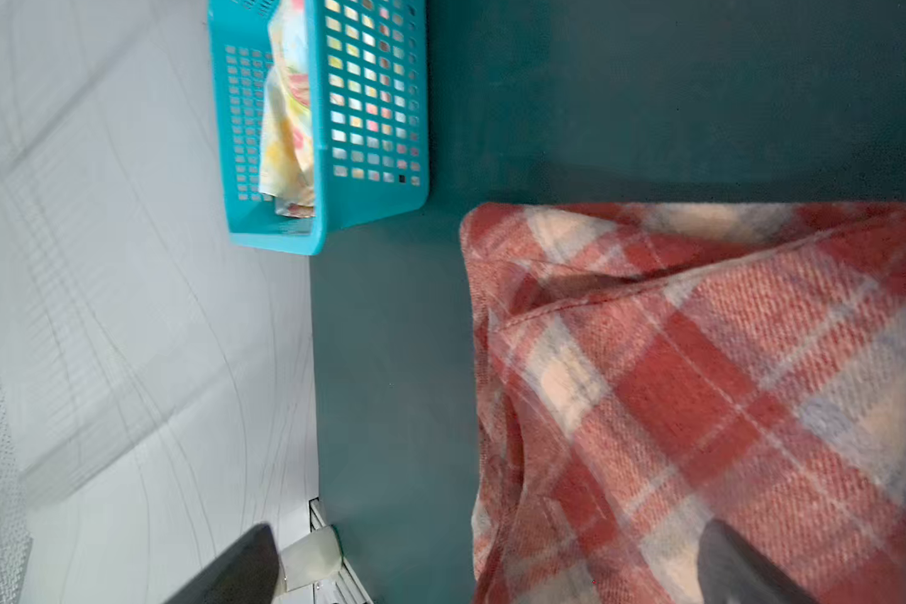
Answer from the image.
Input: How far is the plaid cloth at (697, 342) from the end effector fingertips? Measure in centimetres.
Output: 12.2 cm.
